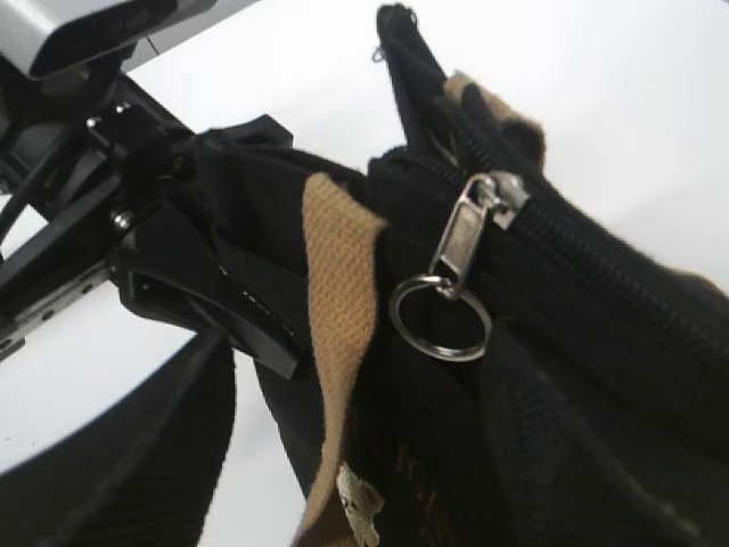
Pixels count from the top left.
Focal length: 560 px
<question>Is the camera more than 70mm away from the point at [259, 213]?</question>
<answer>Yes.</answer>
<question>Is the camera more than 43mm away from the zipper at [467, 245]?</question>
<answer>Yes.</answer>
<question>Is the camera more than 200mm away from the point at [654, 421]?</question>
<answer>No.</answer>
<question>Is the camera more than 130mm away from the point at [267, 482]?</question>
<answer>Yes.</answer>
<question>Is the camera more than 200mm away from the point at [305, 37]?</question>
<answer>Yes.</answer>
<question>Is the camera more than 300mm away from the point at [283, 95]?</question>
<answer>Yes.</answer>
